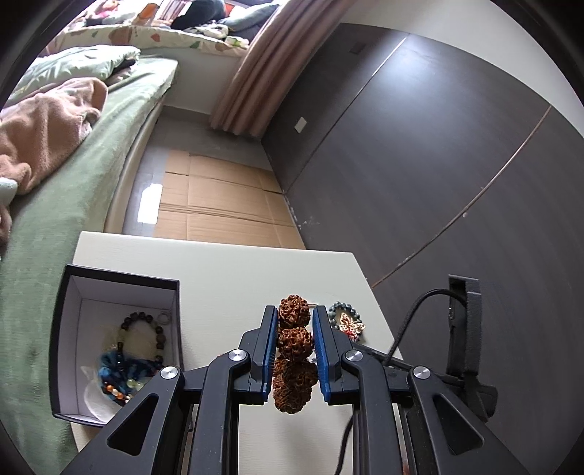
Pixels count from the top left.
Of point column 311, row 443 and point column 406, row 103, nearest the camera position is point column 311, row 443.
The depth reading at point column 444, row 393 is 51 mm.
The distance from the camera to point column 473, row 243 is 488 mm.
